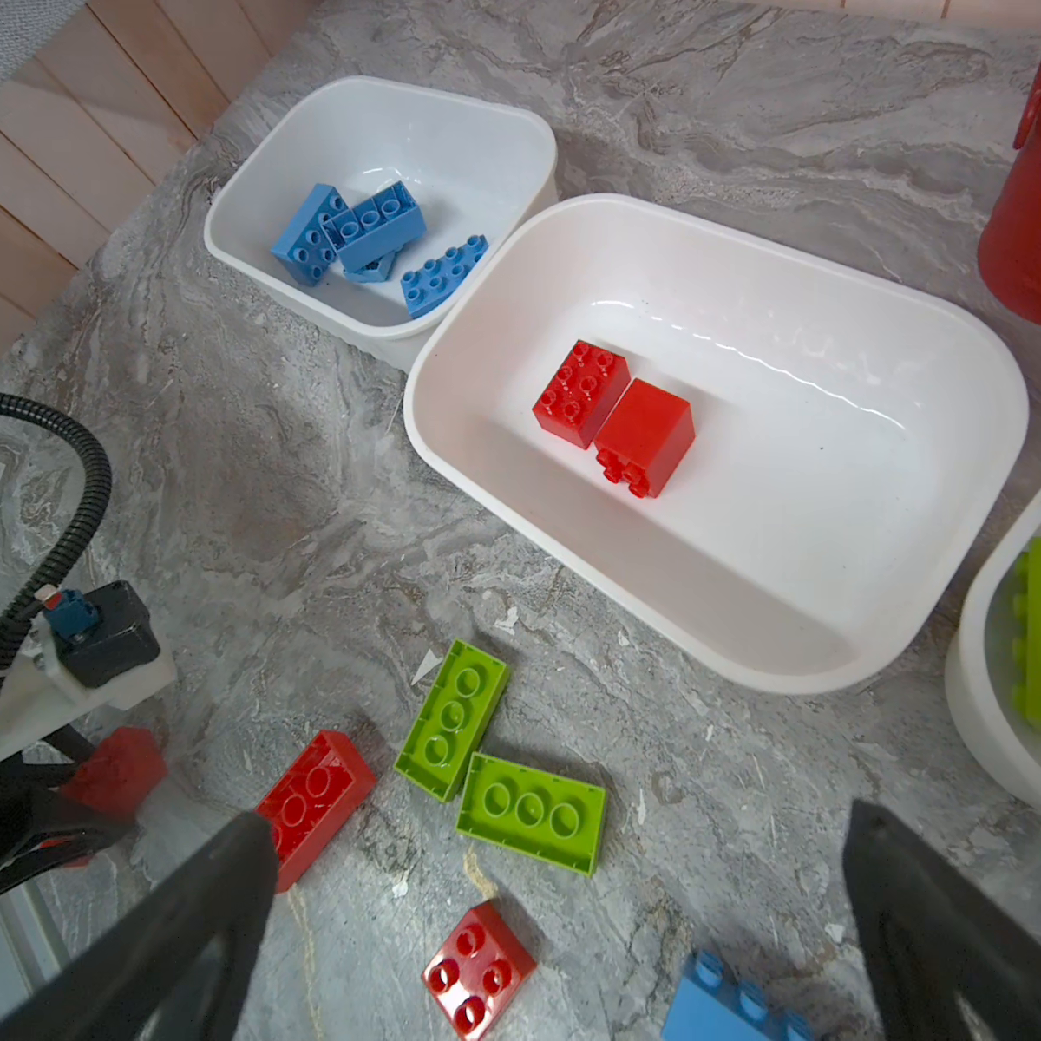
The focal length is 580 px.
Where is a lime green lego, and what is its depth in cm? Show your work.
Location: (531, 811)
Opposite edges: (464, 795), (600, 833)
Span in pixels = sqrt((600 - 464)^2 + (833 - 795)^2) = 141 px
Physical span: about 6.4 cm
Distance = focal length * physical span / span in pixels = 580 * 6.4 / 141 = 26.3 cm
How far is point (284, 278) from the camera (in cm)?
44.3
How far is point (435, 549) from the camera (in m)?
0.33
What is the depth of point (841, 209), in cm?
33.9
